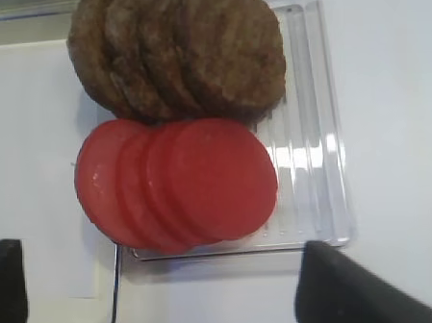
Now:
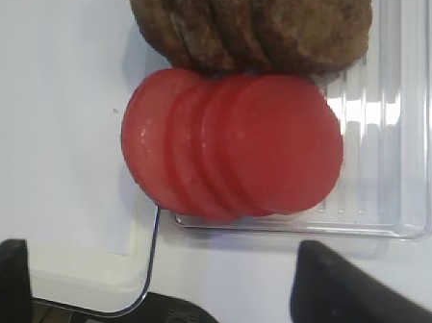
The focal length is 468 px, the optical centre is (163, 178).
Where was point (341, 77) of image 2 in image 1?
[267, 117]
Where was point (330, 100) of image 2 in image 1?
[260, 137]
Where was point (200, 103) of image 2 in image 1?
[144, 147]
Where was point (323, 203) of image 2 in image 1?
[266, 226]
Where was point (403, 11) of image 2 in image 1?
[311, 56]
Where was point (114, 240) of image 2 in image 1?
[81, 285]
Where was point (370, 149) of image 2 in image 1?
[300, 175]
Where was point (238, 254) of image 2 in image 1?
[196, 284]
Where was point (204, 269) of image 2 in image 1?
[167, 303]
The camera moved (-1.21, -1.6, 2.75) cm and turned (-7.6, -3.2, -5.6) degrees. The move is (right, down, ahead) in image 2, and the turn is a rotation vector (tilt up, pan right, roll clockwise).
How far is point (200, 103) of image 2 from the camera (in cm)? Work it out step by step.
In image 1: (144, 147)
Lens distortion: small
Without the rotation = (144, 147) rotated by (7.6, 3.2, 5.6) degrees = (176, 83)
Disparity in x = 176 − 200 = -24 px
Pixels from centre = 176 − 163 = 13 px
Depth = (focal length × move right − pixels from centre × move ahead) ÷ disparity = (468 × (-1.21) − 13 × 2.75) ÷ (-24) = (-566.28 − 35.75) ÷ (-24) = -602.03 ÷ (-24) = 25.1 cm
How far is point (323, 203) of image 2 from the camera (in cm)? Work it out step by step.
In image 1: (266, 226)
Lens distortion: small
Without the rotation = (266, 226) rotated by (7.6, 3.2, 5.6) degrees = (291, 175)
Disparity in x = 291 − 323 = -32 px
Pixels from centre = 291 − 163 = 128 px
Depth = (focal length × move right − pixels from centre × move ahead) ÷ disparity = (468 × (-1.21) − 128 × 2.75) ÷ (-32) = (-566.28 − 352) ÷ (-32) = -918.28 ÷ (-32) = 28.7 cm
